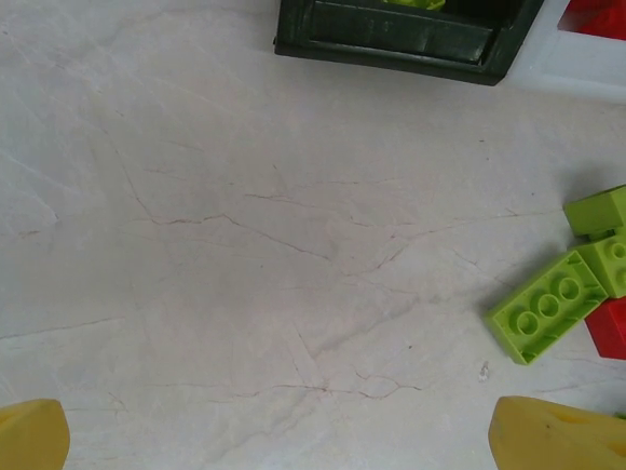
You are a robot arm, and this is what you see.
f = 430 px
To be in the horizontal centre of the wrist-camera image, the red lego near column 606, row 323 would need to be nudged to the left.
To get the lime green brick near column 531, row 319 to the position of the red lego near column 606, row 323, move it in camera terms 4.2 cm to the right, 0.3 cm down and 0.2 cm forward.
